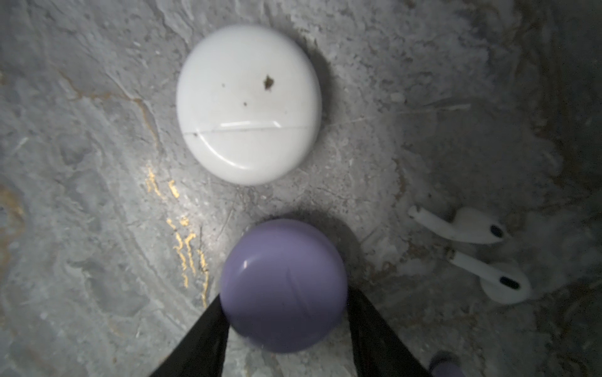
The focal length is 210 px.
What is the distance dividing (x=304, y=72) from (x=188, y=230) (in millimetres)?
76

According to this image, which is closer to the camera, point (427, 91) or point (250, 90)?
point (250, 90)

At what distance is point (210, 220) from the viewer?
0.300 ft

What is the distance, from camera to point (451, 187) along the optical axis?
9.1cm

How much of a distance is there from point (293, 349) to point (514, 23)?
0.145 meters

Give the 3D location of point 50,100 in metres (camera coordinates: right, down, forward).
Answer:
(-0.096, -0.031, 0.084)

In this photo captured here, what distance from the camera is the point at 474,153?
0.293ft

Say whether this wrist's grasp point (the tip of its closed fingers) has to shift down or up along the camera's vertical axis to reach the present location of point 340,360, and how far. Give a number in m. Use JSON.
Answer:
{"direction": "down", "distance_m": 0.031}

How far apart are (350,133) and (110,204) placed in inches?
4.16

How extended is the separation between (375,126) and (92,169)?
4.69 inches

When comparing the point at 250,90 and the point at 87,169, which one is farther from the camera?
the point at 87,169

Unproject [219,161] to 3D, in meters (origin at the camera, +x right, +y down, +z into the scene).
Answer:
(-0.024, -0.007, 0.070)

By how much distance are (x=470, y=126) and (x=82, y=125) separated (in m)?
0.160

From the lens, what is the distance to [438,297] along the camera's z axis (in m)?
0.099

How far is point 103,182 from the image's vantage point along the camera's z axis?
0.291ft

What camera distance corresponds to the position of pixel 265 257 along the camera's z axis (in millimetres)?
76

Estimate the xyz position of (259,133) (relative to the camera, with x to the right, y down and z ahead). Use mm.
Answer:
(-10, -15, 68)

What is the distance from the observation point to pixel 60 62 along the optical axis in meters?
0.082

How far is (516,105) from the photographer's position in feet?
0.285

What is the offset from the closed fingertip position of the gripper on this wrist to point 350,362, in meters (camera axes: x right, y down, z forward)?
(0.031, 0.032, 0.009)

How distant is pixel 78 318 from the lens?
97 mm

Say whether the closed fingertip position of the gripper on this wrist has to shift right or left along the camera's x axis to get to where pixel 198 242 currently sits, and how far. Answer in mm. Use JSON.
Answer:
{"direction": "left", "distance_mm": 39}

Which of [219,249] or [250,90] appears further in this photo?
[219,249]

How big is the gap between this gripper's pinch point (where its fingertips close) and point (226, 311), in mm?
28
